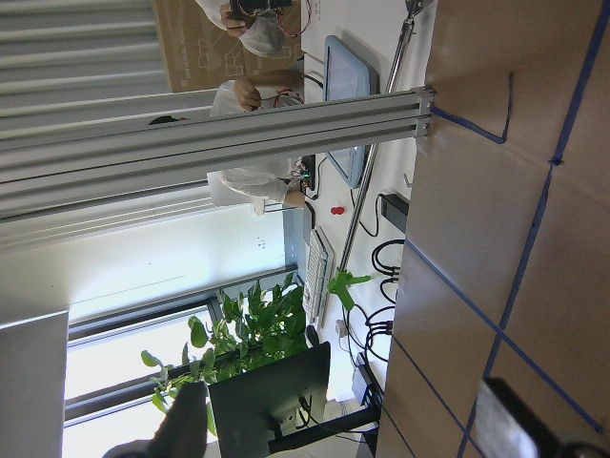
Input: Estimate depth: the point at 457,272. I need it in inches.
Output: 26.1 in
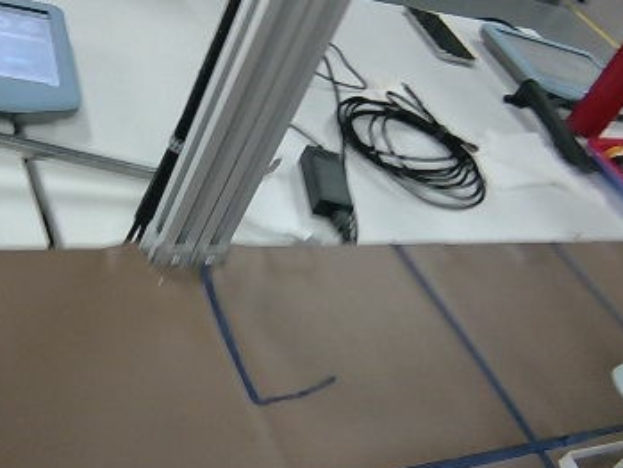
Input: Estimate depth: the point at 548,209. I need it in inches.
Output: 47.5 in
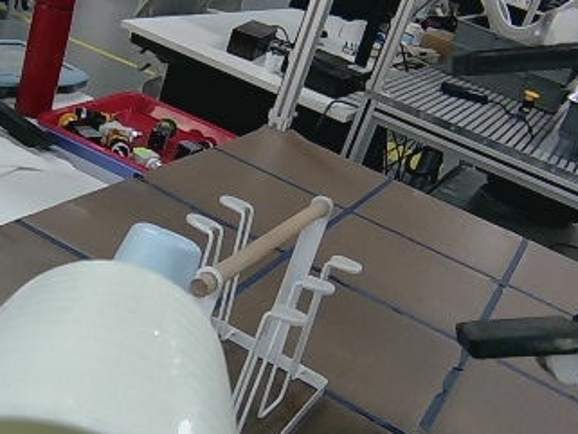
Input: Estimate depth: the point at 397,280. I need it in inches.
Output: 43.1 in
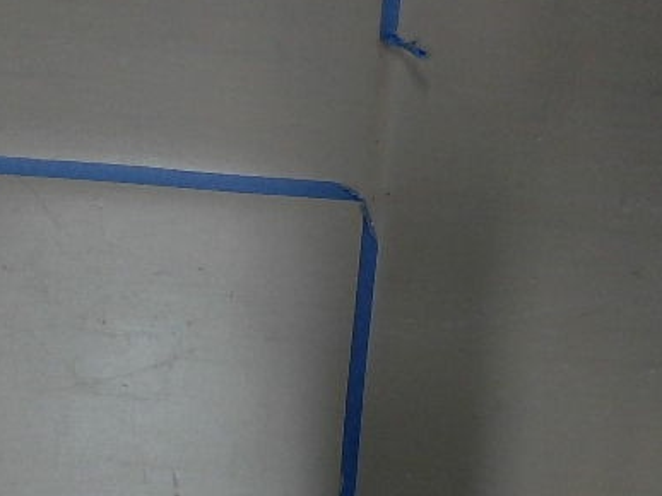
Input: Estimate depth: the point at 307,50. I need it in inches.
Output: 17.9 in
